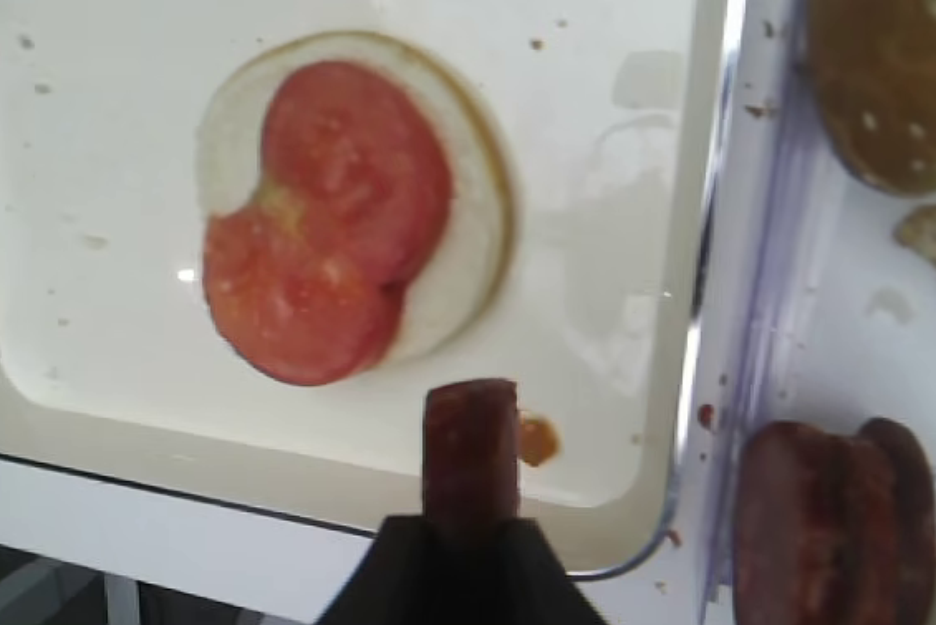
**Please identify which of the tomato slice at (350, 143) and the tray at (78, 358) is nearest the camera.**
The tomato slice is closer to the camera.

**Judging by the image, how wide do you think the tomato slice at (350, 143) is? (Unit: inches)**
roughly 1.6 in

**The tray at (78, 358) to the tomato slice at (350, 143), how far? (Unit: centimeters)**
Around 14.3 cm, point to point.

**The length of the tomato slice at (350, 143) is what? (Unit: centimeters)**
Somewhere around 5.9 cm.

